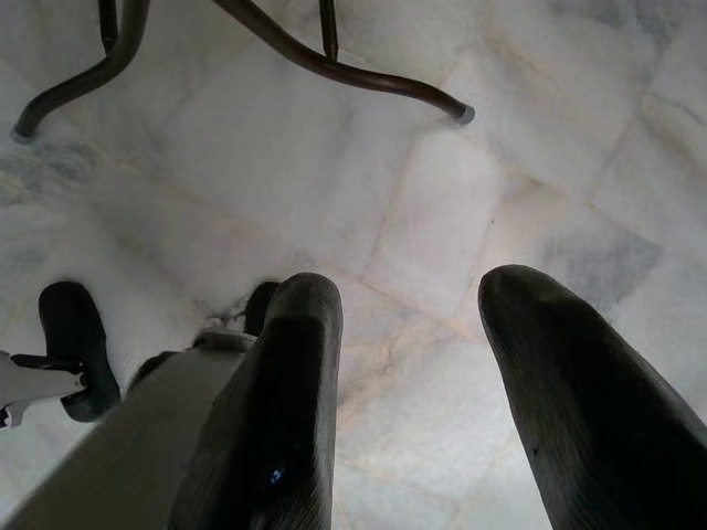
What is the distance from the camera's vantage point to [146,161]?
2.047 ft

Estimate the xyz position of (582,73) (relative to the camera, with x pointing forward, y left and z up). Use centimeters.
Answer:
(65.5, -33.6, 27.6)

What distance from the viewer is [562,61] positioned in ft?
2.15

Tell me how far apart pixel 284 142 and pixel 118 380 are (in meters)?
0.41

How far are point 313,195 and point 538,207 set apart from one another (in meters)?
0.33

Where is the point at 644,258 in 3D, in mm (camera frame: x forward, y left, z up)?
(663, -432, 2)

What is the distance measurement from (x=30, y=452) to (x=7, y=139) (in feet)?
1.43

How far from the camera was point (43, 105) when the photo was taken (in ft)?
1.93

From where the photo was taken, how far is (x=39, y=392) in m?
0.56

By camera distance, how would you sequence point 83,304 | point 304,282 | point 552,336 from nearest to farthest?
point 552,336, point 304,282, point 83,304

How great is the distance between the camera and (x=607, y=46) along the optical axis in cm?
65.7

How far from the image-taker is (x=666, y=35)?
66.0cm

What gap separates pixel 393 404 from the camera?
648mm

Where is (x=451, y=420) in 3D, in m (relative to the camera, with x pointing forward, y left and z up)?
(0.649, -0.140, -0.233)

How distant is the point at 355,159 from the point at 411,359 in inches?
11.79

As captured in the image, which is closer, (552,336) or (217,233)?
(552,336)

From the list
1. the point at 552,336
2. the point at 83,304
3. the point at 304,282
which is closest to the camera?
the point at 552,336

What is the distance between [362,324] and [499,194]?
0.27 meters

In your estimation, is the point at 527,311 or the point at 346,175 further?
the point at 346,175

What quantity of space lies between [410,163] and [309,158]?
144 millimetres

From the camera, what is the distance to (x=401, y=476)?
2.134 ft

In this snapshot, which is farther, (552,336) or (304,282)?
(304,282)

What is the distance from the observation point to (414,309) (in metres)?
0.65
